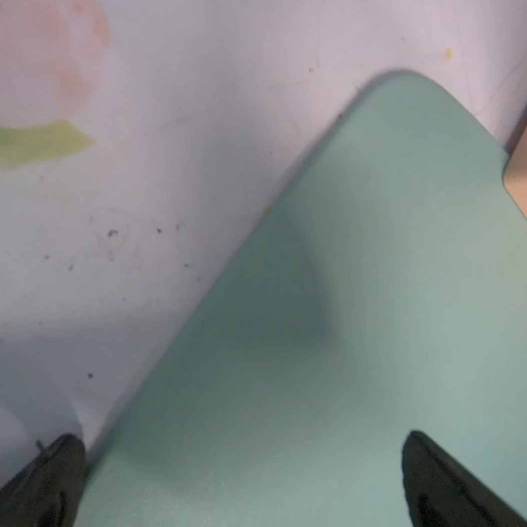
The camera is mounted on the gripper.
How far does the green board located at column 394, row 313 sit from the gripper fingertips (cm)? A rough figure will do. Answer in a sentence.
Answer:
That's about 8 cm.
